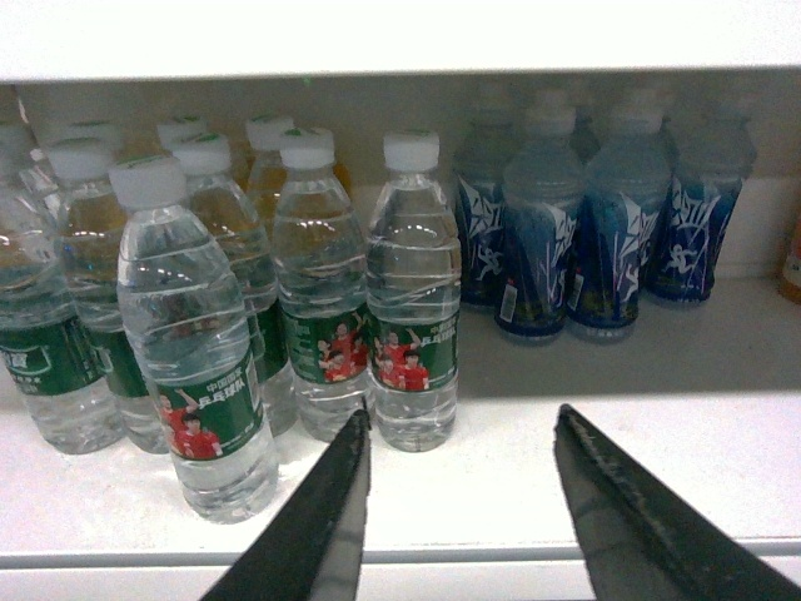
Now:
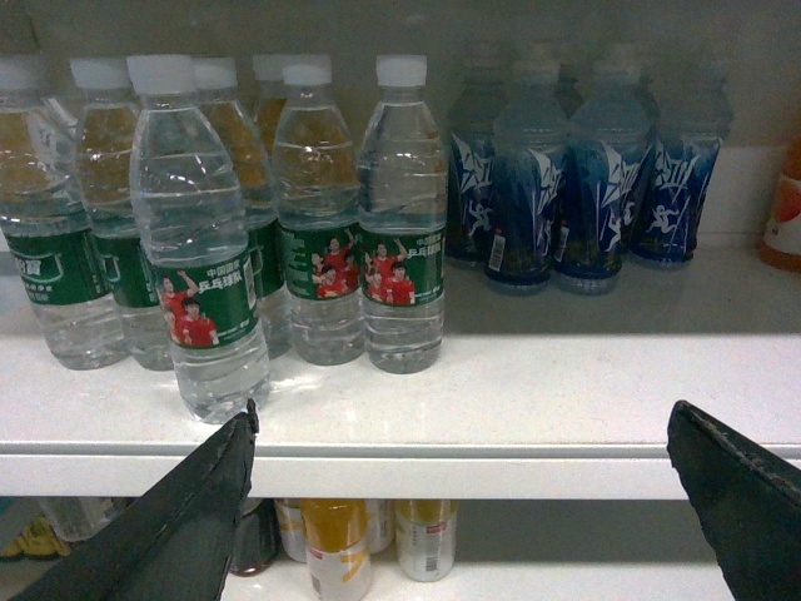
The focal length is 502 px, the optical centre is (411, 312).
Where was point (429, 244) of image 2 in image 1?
[444, 330]
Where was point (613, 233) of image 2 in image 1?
[631, 283]
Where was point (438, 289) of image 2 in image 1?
[453, 370]
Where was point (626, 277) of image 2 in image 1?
[642, 318]
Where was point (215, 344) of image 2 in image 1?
[219, 455]
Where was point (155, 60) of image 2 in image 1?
[141, 173]
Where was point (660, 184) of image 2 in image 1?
[677, 224]
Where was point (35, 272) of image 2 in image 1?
[21, 364]
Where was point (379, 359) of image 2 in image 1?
[392, 436]
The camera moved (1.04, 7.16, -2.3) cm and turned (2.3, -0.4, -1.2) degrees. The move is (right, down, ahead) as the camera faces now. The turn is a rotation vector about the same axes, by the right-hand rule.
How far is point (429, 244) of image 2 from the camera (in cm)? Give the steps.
Match in image 1: (444, 330)
Lens distortion: small
Without the rotation = (444, 330) rotated by (-2.3, 0.4, 1.2) degrees = (447, 351)
Shift in y = 351 - 244 = 107 px
Pixels from centre = 351 - 312 = 39 px
Depth = (focal length × move down - pixels from centre × move ahead) / shift = (502 × 7.16 - 39 × (-2.3)) / 107 = (3594.32 - (-89.7)) / 107 = 3684.02 / 107 = 34.4 cm
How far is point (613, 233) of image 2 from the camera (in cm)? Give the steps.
Match in image 1: (631, 283)
Lens distortion: small
Without the rotation = (631, 283) rotated by (-2.3, 0.4, 1.2) degrees = (635, 308)
Shift in y = 308 - 233 = 75 px
Pixels from centre = 308 - 312 = -4 px
Depth = (focal length × move down - pixels from centre × move ahead) / shift = (502 × 7.16 - (-4) × (-2.3)) / 75 = (3594.32 - 9.2) / 75 = 3585.12 / 75 = 47.8 cm
